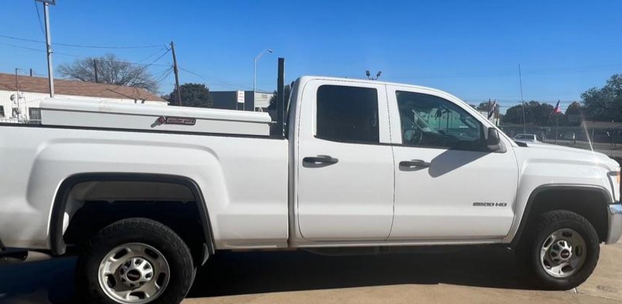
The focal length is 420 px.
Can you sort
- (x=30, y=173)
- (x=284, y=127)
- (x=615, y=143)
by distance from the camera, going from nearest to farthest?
(x=30, y=173), (x=284, y=127), (x=615, y=143)

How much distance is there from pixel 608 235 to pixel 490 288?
1294 mm

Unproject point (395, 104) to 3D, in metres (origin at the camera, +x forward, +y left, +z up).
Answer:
(3.90, -0.78, 0.44)

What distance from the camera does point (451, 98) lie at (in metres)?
4.10

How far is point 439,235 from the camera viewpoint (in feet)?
12.9

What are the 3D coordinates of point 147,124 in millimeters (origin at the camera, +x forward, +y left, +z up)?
(3674, 1427, 244)

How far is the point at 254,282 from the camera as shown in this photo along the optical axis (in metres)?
4.32

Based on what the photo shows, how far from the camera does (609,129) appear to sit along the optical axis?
52.3 metres

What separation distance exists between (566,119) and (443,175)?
79.4m

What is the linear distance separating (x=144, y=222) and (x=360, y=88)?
2.20 m

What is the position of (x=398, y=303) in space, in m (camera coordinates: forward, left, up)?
(3.84, -0.80, -1.39)

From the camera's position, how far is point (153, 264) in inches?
135

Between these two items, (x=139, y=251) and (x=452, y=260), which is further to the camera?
(x=452, y=260)

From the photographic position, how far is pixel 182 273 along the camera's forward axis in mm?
3407

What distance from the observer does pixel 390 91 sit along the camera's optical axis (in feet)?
12.9

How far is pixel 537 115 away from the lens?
60.7 metres

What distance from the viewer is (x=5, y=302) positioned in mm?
3748

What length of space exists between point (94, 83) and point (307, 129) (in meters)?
59.9

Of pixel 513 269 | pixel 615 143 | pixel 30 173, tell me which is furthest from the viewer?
pixel 615 143

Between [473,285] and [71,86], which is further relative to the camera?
[71,86]

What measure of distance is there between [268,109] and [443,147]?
2914 millimetres

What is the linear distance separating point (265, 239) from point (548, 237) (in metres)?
2.79

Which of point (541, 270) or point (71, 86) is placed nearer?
point (541, 270)
